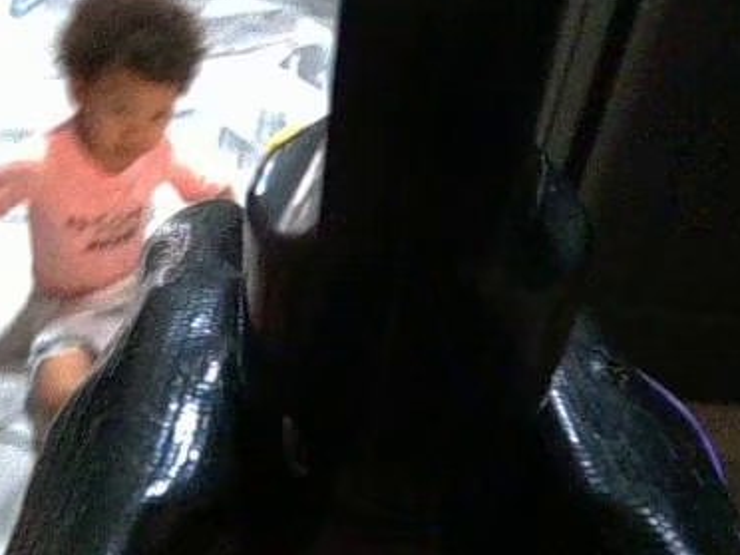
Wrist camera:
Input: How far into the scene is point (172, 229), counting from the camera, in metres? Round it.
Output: Approximately 0.08 m.
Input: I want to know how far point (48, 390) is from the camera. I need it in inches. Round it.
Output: Approximately 42 in.
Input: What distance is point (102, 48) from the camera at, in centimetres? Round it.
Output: Approximately 92 cm.
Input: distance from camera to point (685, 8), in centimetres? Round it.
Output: Approximately 94 cm.
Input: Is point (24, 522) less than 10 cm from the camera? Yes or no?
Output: Yes.
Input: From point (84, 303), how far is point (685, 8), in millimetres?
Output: Approximately 881 mm.
